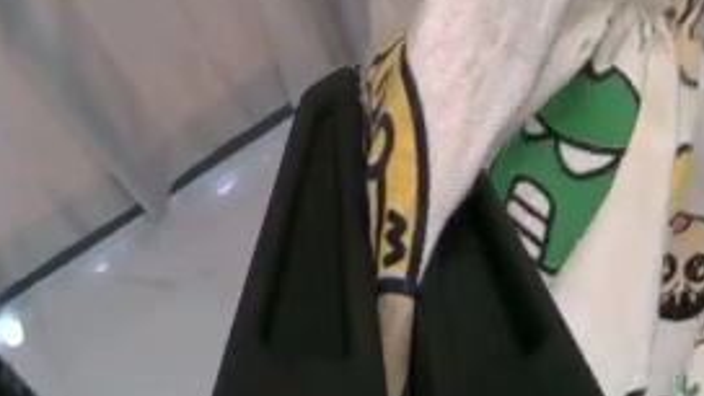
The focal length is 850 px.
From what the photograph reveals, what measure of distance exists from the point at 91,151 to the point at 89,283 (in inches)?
10.20

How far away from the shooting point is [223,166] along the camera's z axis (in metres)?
1.75

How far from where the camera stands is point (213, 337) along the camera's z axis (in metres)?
1.47

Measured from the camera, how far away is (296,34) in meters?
1.65

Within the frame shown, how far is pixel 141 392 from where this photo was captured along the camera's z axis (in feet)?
4.75

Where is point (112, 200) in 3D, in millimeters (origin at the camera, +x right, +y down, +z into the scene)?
(-482, 5, 1673)

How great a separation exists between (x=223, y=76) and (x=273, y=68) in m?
0.10

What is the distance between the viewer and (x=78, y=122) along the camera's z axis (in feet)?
5.00

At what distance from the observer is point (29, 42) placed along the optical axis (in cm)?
141.4

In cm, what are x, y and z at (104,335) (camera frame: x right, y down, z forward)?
(-45.6, 25.1, 154.7)

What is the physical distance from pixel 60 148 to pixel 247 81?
0.40m

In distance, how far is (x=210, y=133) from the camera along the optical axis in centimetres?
173.0

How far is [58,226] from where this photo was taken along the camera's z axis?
1.65m

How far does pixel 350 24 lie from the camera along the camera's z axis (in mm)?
1683

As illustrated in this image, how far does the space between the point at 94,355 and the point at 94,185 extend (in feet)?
1.10

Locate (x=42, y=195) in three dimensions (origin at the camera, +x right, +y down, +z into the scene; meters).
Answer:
(-0.603, -0.005, 1.608)
